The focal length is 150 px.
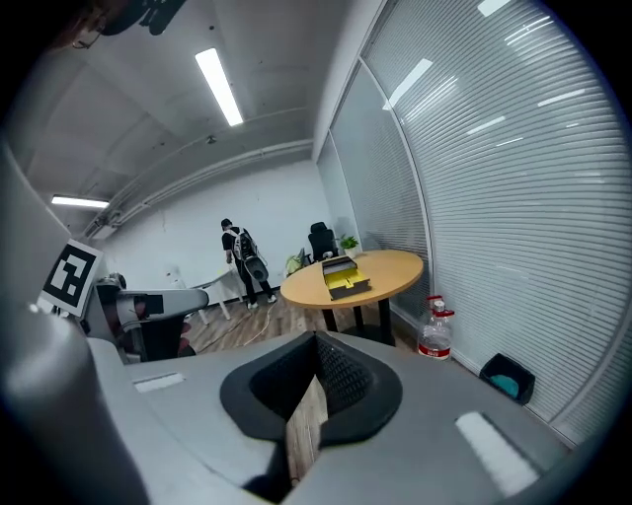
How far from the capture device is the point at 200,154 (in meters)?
2.24

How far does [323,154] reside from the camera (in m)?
2.23

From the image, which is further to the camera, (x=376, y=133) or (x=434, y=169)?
(x=376, y=133)

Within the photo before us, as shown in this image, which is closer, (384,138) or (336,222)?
(384,138)

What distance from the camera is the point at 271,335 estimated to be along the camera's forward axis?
160.5cm

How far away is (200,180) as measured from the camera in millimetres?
2304

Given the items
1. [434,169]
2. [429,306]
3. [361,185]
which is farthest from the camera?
[361,185]

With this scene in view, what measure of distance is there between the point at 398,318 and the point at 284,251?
2.40m

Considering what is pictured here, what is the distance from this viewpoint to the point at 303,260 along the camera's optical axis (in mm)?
2770

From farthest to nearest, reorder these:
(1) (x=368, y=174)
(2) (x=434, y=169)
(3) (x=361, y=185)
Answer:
(3) (x=361, y=185) → (1) (x=368, y=174) → (2) (x=434, y=169)

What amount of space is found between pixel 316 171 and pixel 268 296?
2.74 m

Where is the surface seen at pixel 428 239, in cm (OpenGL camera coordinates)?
(73.5, 10.1, -85.0)

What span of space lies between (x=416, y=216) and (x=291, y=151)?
2629 mm

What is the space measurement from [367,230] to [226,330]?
2401 millimetres

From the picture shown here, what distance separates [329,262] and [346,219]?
1.37 meters

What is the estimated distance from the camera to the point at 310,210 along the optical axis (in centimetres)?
303.8

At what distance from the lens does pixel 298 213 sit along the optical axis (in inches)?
118.88

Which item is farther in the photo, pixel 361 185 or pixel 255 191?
pixel 255 191

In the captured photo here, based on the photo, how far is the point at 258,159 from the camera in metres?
2.45

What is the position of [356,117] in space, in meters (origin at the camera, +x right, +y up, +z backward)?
(0.384, 1.301, -1.101)

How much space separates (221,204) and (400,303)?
11.599ft

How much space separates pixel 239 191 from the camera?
110.05 inches

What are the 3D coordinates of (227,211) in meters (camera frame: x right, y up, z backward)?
(-1.862, 0.900, -2.799)
